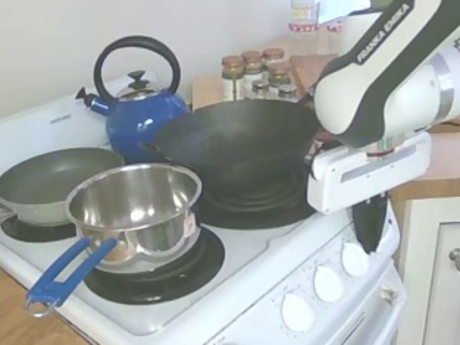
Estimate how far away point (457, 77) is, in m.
0.621
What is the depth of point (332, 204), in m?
0.747
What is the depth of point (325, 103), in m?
0.622
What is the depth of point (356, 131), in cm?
60.2
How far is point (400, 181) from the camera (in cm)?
80.0
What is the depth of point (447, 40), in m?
0.507
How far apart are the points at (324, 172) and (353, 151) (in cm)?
5.2
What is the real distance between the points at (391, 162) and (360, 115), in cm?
22.8
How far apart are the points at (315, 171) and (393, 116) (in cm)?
16.3
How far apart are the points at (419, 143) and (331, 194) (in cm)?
16.0
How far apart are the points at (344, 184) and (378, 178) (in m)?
0.060
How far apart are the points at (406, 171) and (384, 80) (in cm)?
29.2
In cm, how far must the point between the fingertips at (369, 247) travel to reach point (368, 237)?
3.3
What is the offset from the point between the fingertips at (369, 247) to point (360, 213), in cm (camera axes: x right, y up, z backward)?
-2.3, 5.4, 3.5
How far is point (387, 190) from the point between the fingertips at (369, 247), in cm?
9.3
